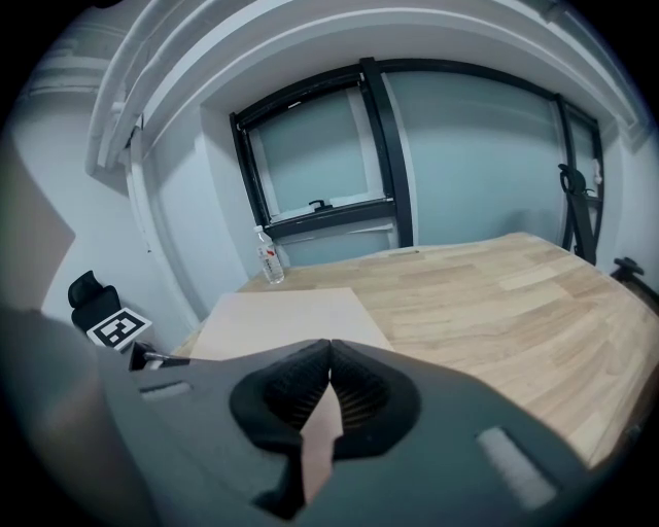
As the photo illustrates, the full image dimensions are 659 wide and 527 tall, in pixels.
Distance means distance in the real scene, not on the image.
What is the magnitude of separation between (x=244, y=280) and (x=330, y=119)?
110.7 cm

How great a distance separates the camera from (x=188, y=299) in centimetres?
127.8

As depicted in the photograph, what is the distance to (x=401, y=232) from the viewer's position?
83.7 centimetres

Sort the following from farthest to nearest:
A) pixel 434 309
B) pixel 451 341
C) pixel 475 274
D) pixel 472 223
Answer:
pixel 472 223
pixel 475 274
pixel 434 309
pixel 451 341

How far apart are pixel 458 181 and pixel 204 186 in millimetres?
1497

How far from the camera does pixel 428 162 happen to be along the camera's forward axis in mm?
721

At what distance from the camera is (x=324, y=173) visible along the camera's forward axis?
0.877 meters

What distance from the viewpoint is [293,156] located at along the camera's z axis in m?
0.865

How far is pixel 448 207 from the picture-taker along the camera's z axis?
2.616 ft

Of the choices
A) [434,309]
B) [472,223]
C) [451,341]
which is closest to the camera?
[451,341]

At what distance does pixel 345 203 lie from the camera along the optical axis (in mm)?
927

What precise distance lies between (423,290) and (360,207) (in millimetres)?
652

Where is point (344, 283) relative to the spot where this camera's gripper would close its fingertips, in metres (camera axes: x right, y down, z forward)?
(0.051, 0.009, 0.372)

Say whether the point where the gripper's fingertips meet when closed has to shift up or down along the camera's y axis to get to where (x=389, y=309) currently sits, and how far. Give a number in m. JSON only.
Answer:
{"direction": "down", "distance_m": 0.049}

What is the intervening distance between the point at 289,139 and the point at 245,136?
32.2 centimetres

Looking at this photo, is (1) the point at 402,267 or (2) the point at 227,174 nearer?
(1) the point at 402,267

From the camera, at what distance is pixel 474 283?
0.309 meters

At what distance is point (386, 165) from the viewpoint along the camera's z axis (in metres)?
0.738

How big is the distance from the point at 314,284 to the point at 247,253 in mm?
616

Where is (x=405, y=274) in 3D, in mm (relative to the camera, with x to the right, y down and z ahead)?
(225, 32, 440)

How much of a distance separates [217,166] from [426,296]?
3.730ft

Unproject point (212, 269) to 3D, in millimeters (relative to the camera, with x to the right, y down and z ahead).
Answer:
(-839, 40, 959)

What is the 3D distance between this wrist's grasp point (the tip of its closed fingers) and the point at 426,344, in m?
0.223

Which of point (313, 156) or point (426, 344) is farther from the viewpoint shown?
point (313, 156)

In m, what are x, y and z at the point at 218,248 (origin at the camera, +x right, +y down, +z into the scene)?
(-0.704, -0.095, 0.861)

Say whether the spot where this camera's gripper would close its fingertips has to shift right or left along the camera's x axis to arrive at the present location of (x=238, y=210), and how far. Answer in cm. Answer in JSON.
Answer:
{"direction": "left", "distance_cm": 55.7}

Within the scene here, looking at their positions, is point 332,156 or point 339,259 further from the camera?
point 339,259
